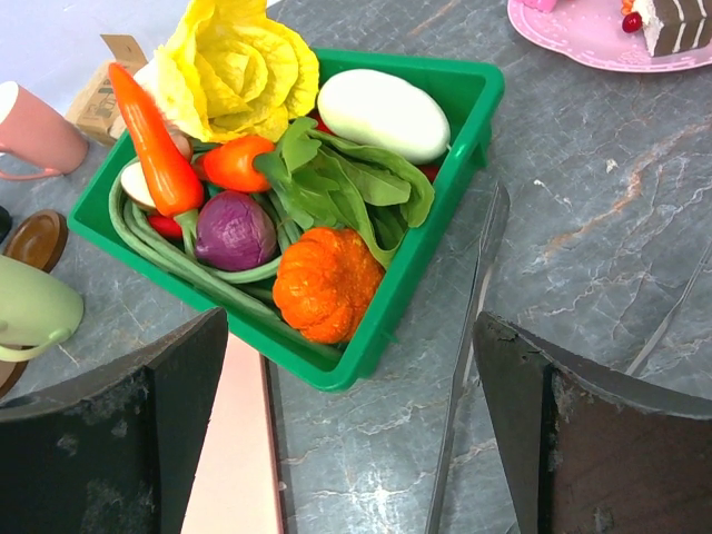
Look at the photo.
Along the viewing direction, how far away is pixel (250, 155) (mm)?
about 330 mm
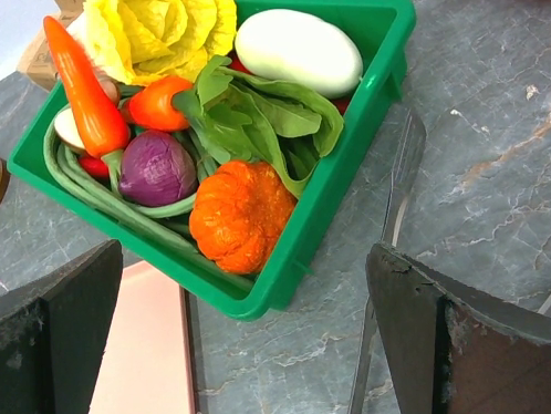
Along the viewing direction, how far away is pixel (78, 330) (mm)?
about 110 mm
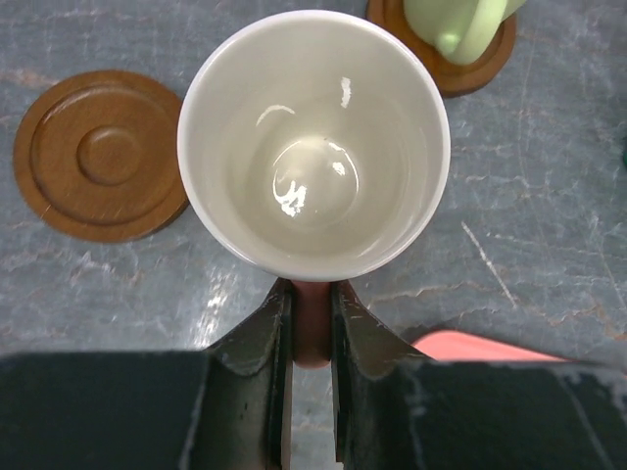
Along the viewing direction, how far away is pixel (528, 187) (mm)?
about 276 mm
